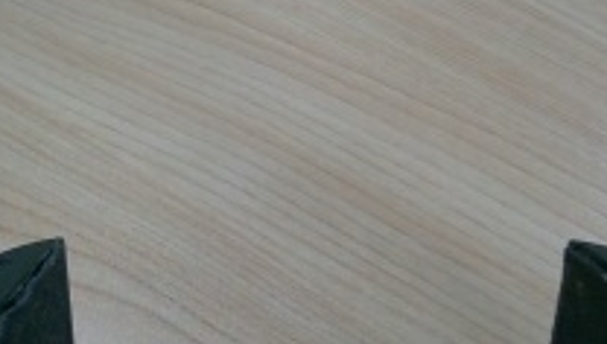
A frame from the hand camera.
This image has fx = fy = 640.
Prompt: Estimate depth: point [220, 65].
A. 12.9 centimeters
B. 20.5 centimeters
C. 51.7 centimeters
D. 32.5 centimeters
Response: B

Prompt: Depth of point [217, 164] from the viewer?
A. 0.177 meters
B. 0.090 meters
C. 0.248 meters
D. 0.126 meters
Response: A

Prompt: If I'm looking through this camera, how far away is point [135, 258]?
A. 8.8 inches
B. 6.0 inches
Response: B

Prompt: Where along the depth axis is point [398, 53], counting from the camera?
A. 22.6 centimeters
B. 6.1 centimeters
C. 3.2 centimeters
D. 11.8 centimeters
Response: A

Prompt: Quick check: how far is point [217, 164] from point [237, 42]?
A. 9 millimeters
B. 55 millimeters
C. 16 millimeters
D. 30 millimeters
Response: B

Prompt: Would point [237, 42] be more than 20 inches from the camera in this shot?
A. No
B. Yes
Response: A

